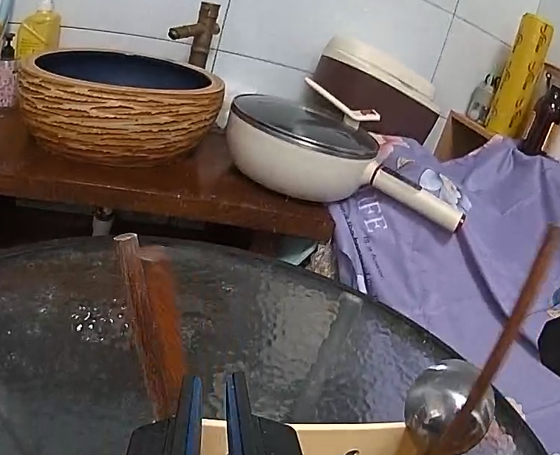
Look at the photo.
(1) Tell me the distance from the camera to the steel ladle @ 449,401. Roughly is fine. Reply in plain English.
Solution: The depth is 0.20 metres.
(2) I'd like to know the distance between the steel ladle @ 449,401 and the surface at 38,429. Roughly is fine. Reply in plain English.
Solution: About 0.29 metres.
(3) How far does the camera sit from the surface at 315,355? Roughly is fine. Reply in plain English.
Solution: Approximately 0.47 metres.
(4) Quick one: the surface at 38,419 or the surface at 321,267, which is farther out from the camera? Reply in plain English.
Solution: The farther one is the surface at 321,267.
(5) What is the distance between the camera and the surface at 199,188? Roughly is fine. Reply in plain English.
Solution: Maybe 0.74 metres.
(6) Let me check the distance from the surface at 315,355 to the surface at 38,419. Roughly is fine. Reply in plain English.
Solution: Estimated: 0.29 metres.
